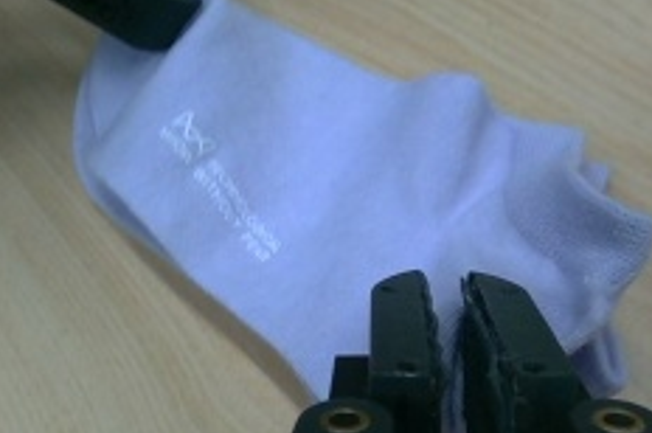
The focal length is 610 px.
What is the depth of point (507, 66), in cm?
18.1
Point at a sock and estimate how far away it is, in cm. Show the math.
Location: (361, 201)
Edges: (254, 331), (479, 83)
Size in the image = sqrt((479 - 254)**2 + (331 - 83)**2) = 335 px
Physical size ~ 7.5 cm
Depth = focal length * physical size / size in the image = 610 * 7.5 / 335 = 13.7 cm
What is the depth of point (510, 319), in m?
0.088
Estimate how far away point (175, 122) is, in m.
0.157
